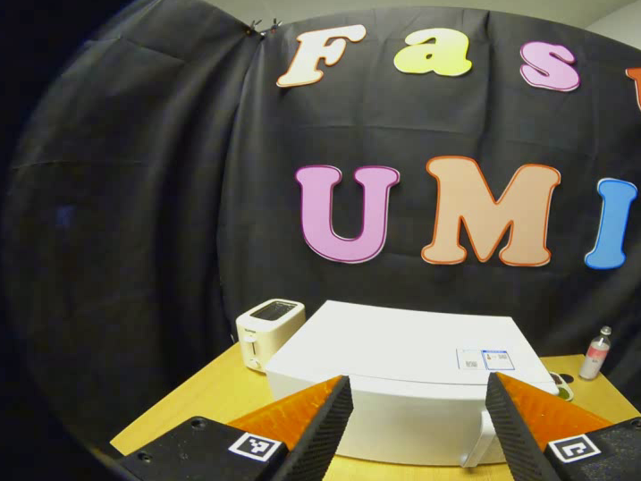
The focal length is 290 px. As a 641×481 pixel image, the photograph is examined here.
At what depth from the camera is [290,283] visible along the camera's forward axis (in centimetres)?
89.5

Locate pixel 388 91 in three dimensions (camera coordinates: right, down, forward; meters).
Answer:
(0.161, -0.501, 0.726)

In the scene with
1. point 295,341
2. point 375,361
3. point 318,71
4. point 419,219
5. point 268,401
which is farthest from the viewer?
point 318,71

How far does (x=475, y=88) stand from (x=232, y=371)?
3.553 ft

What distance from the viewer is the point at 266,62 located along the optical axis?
886 millimetres

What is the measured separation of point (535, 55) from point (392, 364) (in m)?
1.012

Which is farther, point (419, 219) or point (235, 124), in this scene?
point (235, 124)

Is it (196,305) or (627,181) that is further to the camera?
(196,305)

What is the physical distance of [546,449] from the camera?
1.78 inches

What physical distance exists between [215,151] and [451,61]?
2.698ft

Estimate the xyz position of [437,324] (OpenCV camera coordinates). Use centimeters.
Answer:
(20.2, 17.2, 45.9)

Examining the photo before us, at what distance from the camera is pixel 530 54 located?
20.47 inches

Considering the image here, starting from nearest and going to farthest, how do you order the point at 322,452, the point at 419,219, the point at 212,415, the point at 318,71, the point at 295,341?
the point at 322,452 → the point at 295,341 → the point at 212,415 → the point at 419,219 → the point at 318,71

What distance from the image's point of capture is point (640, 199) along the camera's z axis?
0.406 meters

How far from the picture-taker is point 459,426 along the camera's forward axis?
10.31 inches

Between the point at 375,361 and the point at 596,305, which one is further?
the point at 596,305

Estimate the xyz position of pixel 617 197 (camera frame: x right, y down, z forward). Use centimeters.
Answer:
(75.9, -15.2, 43.9)

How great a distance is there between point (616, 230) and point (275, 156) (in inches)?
41.46

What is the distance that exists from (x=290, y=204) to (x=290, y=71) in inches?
21.59

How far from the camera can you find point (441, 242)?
65.7 centimetres

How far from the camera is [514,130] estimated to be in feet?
1.838

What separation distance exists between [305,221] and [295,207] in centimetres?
6.7

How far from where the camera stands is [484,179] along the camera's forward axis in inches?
23.54
